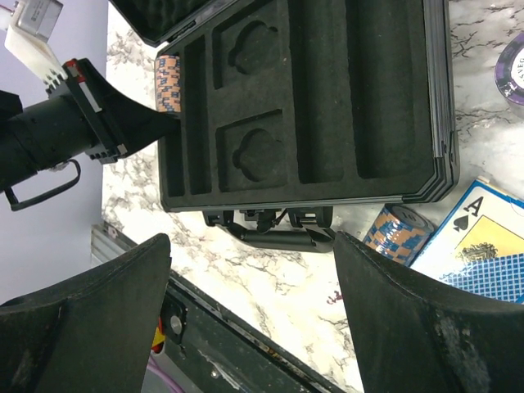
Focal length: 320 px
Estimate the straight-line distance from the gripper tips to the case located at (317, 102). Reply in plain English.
Distance is 16.8cm.

